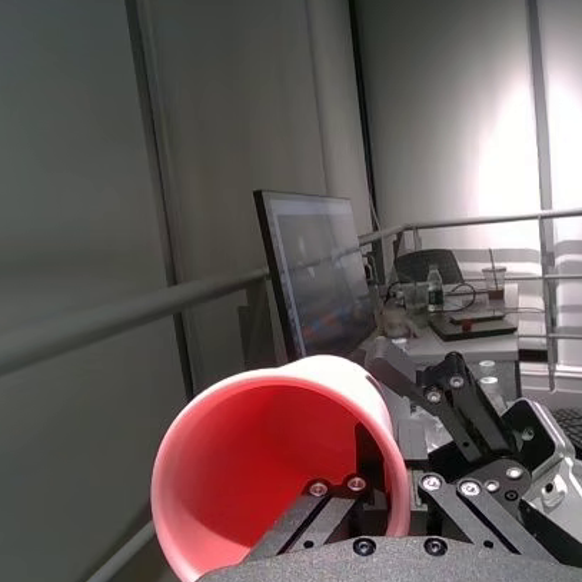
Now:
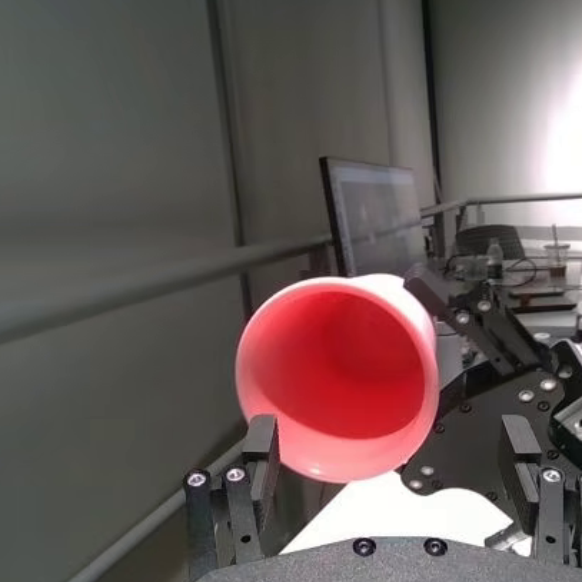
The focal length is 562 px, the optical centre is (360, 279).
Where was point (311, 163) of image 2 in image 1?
[245, 195]
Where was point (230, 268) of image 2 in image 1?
[163, 309]
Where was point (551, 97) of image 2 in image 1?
[480, 124]
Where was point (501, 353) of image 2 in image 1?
[469, 436]
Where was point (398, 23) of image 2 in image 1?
[329, 53]
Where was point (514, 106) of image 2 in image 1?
[445, 133]
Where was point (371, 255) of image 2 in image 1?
[310, 287]
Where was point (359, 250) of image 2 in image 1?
[298, 284]
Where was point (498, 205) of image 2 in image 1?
[434, 229]
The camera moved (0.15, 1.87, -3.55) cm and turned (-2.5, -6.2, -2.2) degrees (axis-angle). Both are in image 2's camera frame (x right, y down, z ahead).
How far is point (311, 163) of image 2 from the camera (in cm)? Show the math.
Same point in image 1: (245, 195)
Lens distortion: small
Without the rotation = (245, 195) rotated by (2.5, 6.2, 2.2) degrees = (310, 168)
Shift in y = 168 - 163 = 5 px, too small to triangulate
Estimated depth ≈ 179.7 cm
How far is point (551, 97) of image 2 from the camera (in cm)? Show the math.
Same point in image 1: (480, 124)
Lens distortion: small
Without the rotation = (480, 124) rotated by (2.5, 6.2, 2.2) degrees = (554, 98)
Shift in x = 554 - 551 = 3 px, too small to triangulate
Estimated depth ≈ 304.2 cm
